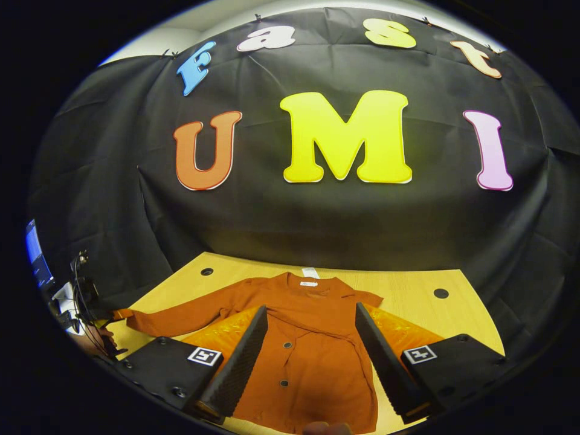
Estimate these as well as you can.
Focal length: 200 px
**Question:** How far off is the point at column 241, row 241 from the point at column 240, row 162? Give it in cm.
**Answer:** 33.3 cm

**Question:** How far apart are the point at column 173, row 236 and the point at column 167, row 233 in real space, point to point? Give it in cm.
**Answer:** 4.0 cm

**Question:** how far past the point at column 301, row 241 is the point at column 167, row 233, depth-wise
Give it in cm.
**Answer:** 16.4 cm

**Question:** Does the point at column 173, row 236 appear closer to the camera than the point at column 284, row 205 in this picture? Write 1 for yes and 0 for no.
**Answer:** 0

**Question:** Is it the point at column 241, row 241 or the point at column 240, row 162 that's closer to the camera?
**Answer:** the point at column 240, row 162

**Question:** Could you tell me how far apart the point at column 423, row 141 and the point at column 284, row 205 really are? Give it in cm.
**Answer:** 46.7 cm

